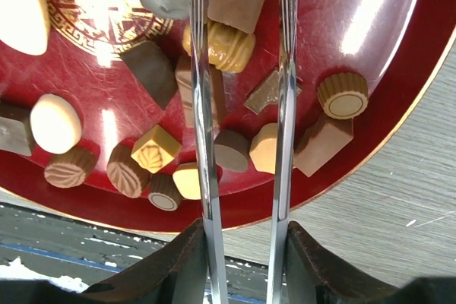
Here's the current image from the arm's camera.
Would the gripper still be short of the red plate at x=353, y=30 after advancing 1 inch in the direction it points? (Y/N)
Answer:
Y
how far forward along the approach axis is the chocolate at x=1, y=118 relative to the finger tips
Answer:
The chocolate at x=1, y=118: 2.6 inches.
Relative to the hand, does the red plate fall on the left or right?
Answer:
Going by the photo, right.
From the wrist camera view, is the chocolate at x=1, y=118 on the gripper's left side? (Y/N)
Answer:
Y
